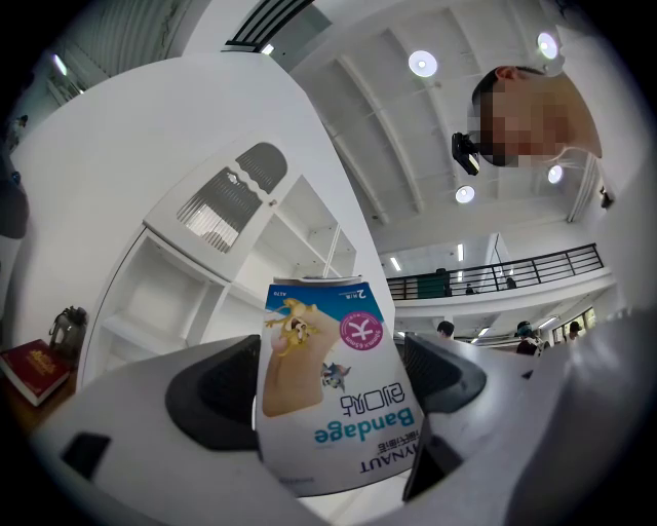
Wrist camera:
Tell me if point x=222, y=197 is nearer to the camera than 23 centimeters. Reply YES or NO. NO
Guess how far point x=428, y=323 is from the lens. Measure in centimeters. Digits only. 429.0
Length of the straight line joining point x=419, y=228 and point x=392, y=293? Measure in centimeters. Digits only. 261.5
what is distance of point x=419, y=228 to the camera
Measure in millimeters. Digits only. 5196
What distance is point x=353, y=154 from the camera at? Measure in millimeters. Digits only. 4392
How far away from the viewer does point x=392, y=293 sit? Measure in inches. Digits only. 184.6
